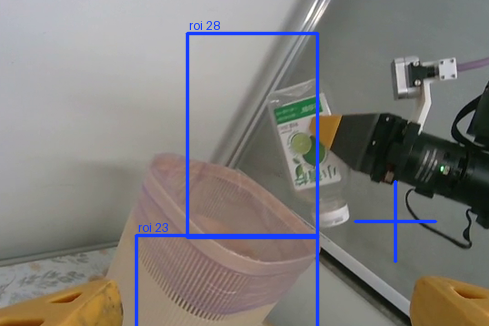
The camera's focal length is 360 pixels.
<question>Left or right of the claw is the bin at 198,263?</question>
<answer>Left</answer>
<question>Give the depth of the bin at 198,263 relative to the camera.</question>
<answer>40.9 cm</answer>
